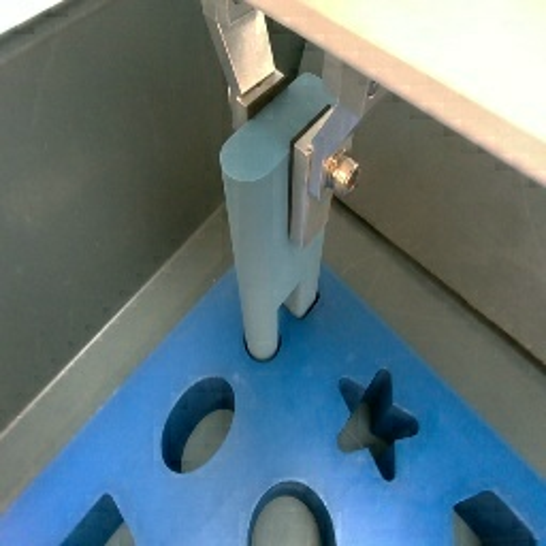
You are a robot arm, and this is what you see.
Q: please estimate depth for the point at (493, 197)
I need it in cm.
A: 24.5 cm or so.
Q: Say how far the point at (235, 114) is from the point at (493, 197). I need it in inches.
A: About 8.4 in.
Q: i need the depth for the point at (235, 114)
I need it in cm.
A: Looks like 13.0 cm.
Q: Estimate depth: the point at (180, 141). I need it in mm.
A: I'd say 260 mm.
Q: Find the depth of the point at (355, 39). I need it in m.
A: Somewhere near 0.071 m.
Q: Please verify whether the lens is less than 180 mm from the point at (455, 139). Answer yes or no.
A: No.
